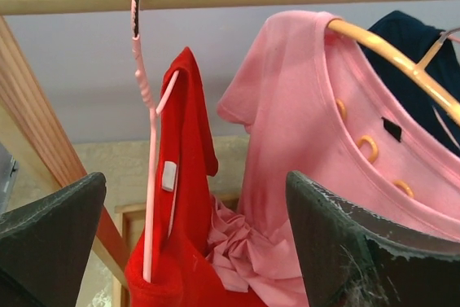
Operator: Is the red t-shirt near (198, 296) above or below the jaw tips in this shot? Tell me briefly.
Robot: In the shot, the red t-shirt near (198, 296) is below the jaw tips.
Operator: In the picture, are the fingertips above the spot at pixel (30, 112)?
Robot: No.
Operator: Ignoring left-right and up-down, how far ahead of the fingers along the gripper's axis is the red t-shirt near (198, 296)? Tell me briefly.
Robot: 1.2cm forward.
